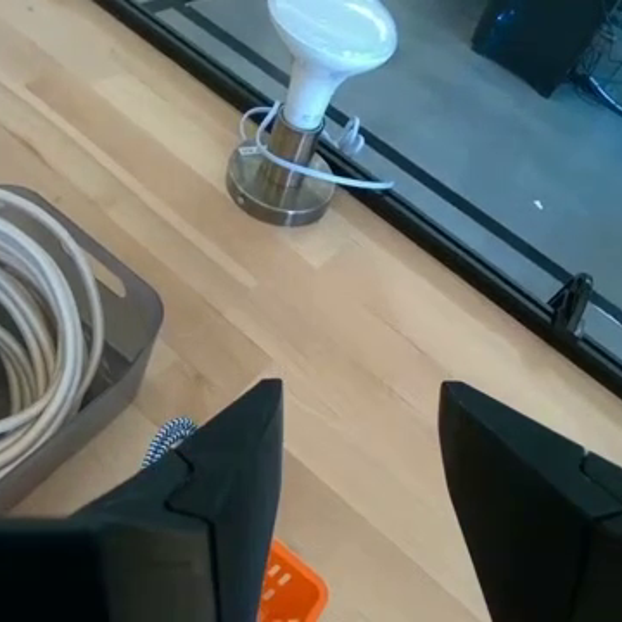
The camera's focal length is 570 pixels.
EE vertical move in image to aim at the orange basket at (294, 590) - down
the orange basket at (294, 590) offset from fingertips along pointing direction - 4.5 inches
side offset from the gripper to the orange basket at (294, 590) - 0.8 inches left
